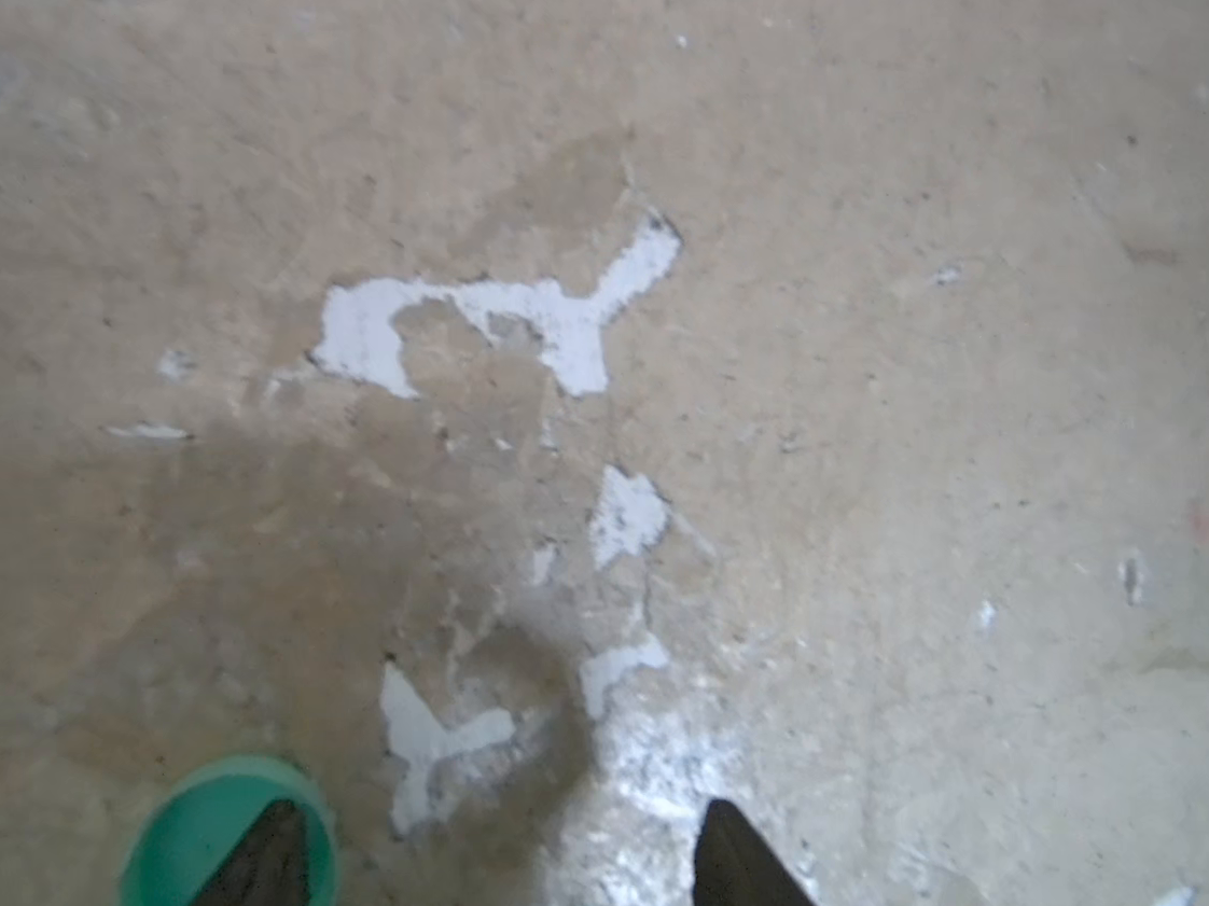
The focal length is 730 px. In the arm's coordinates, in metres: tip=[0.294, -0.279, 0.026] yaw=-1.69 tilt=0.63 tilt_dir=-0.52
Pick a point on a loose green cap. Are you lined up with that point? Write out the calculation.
Loose green cap: pixel (177, 840)
Where the gripper would land if lowered vertically: (483, 805)
Error right in the image ~ -0.042 m
Error up in the image ~ 0.002 m
Image right, in the arm's axes = (cos(yaw), sin(yaw)) = (cos(-1.69), sin(-1.69)) = (-0.119, -0.993)
Image up, in the arm's axes = (-sin(yaw), cos(yaw)) = (0.993, -0.119)
Move = error right * image right + error up * image up = -0.042 * (-0.119, -0.993) + 0.002 * (0.993, -0.119) = (0.007, 0.041) m
Goal = tip + move = (0.294, -0.279) + (0.007, 0.041) = (0.301, -0.238) m
Distance to move = sqrt(0.007**2 + 0.041**2) = 0.042 m
Lined up (within 0.02 m)? 0.042 >= 0.02, so no
